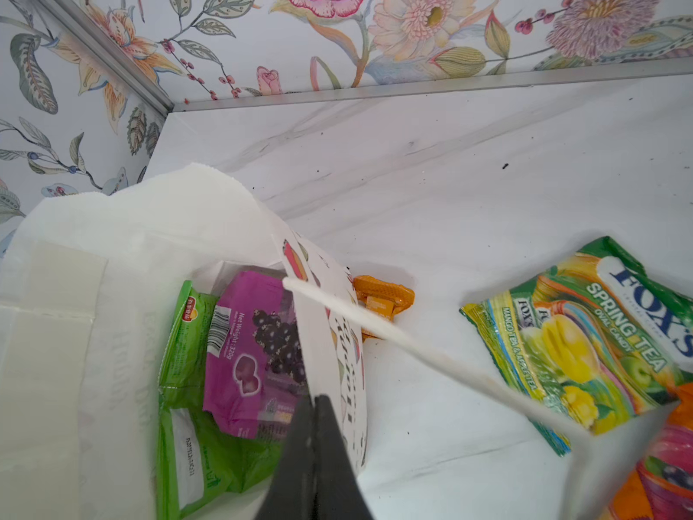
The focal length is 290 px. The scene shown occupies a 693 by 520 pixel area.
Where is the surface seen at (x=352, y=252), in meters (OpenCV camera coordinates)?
(0.005, -0.010, 0.384)

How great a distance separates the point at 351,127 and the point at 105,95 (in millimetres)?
468

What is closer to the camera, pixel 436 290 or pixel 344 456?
pixel 344 456

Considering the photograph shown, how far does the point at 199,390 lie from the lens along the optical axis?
0.251m

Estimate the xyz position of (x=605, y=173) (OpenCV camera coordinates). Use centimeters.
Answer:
(27.1, -8.7, 34.2)

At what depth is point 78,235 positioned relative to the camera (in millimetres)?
173

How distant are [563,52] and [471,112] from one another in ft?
0.407

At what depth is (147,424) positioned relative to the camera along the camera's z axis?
216 millimetres

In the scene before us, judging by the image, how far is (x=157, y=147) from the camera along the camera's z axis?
0.534m

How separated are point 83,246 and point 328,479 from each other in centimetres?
21.7

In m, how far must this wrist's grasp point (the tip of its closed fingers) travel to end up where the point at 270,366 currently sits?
0.175

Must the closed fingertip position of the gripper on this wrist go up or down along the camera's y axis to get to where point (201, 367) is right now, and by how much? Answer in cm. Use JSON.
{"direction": "down", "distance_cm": 4.3}

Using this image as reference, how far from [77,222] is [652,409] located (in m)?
0.451

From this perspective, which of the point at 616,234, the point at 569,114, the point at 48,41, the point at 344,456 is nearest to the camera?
the point at 344,456

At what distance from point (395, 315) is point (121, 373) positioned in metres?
0.268

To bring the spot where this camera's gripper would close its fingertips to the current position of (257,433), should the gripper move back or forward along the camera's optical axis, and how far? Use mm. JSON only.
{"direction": "forward", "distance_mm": 150}

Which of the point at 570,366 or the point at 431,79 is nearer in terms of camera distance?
the point at 570,366

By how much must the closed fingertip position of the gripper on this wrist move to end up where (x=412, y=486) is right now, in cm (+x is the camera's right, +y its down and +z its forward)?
(7.4, 16.2, 20.9)

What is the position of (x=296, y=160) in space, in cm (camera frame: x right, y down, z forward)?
(-8.0, -14.6, 44.5)

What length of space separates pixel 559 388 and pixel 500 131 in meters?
0.271

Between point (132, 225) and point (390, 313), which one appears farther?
point (390, 313)

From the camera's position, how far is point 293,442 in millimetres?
74

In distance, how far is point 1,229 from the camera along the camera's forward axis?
379 millimetres

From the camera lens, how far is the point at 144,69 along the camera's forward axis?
50.4cm

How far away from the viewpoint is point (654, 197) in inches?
12.85

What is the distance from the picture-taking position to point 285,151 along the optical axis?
17.94 inches

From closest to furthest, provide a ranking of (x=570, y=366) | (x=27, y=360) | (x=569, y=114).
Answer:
1. (x=27, y=360)
2. (x=570, y=366)
3. (x=569, y=114)
